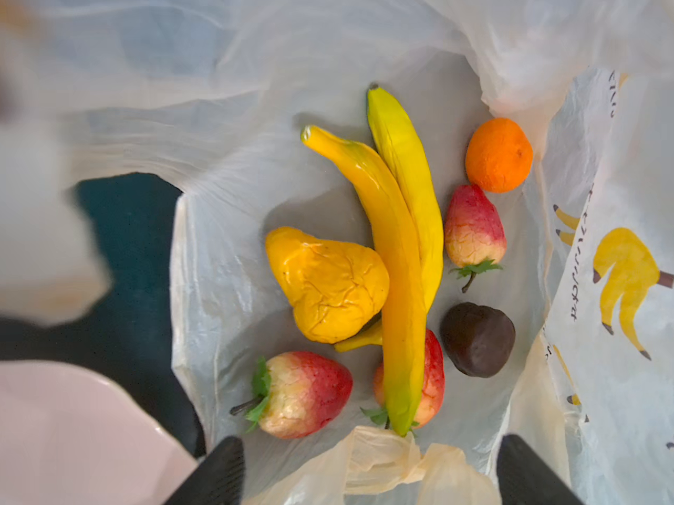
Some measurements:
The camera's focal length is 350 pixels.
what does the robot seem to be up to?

it looks like it's getting ready to pick up pieces of fruit from the plastic bag, maybe to move them into the dish.

how wide is the lumpy yellow fruit at (327, 282), more than 80 millimeters?

No.

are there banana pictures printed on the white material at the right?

yes, there are

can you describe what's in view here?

a bunch of fake-looking fruit is lying on a crinkly, translucent plastic bag, including long yellow banana-like pieces, red strawberry-like ones, a small orange and a dark brown round one. part of a pale pink rounded dish shows at the lower left, and there's a white surface with banana drawings on the right. the dark tips of the gripper poke in at the bottom.

